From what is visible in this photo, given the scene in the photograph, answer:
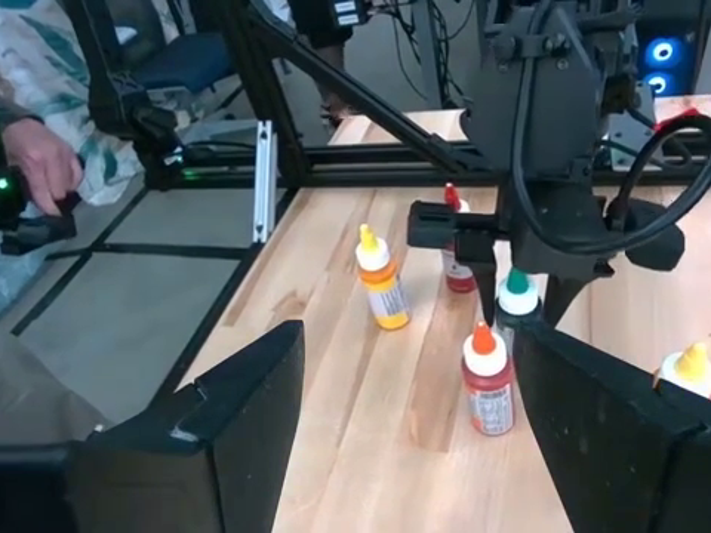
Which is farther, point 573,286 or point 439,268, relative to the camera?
point 439,268

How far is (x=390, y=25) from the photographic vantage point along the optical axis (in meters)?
1.830

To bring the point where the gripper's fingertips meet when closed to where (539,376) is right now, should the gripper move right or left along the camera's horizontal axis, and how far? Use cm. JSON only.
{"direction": "right", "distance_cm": 2.0}

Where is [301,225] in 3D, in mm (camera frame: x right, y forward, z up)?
(-69, 623, 53)

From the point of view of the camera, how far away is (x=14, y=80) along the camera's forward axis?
2.278 metres

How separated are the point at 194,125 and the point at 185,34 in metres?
0.468

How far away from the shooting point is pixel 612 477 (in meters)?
0.070

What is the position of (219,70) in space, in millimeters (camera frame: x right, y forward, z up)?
(-631, 2259, 918)

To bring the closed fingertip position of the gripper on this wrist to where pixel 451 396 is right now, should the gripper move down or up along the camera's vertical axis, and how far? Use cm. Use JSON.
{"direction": "down", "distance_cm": 9.1}

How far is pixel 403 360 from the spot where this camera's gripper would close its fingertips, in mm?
339

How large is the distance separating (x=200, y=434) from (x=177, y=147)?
777mm

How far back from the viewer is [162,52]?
2.422 meters

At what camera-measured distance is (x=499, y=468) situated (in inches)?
13.79

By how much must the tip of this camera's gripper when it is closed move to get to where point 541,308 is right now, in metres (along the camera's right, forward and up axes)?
(0.122, 0.241, -0.013)

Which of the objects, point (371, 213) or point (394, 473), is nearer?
point (394, 473)

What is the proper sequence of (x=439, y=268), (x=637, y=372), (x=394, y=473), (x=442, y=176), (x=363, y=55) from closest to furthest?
(x=637, y=372), (x=394, y=473), (x=439, y=268), (x=442, y=176), (x=363, y=55)

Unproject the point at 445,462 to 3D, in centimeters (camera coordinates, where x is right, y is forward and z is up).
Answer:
(6.9, 36.4, -14.9)

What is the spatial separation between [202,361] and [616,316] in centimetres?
40.0

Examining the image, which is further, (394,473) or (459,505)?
(394,473)

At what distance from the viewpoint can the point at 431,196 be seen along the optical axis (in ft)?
1.956

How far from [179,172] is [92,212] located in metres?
2.123

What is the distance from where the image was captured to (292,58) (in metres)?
0.542

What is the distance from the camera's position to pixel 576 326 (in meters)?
0.413

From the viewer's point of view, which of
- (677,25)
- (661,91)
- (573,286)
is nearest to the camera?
(573,286)

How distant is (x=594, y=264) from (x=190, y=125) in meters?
2.753

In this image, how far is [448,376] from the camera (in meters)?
0.415

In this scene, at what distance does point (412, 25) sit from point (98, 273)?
166.2 centimetres
